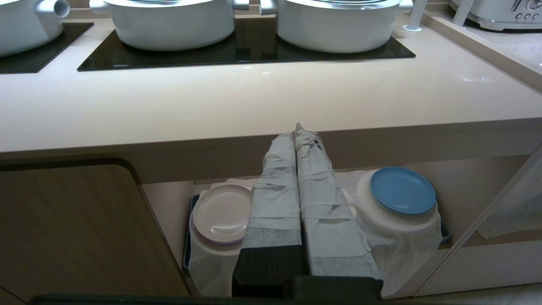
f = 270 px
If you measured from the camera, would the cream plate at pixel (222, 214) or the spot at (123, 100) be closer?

The spot at (123, 100).

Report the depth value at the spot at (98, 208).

Roughly 49.1 cm.

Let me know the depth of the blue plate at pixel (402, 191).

Roughly 86.6 cm.

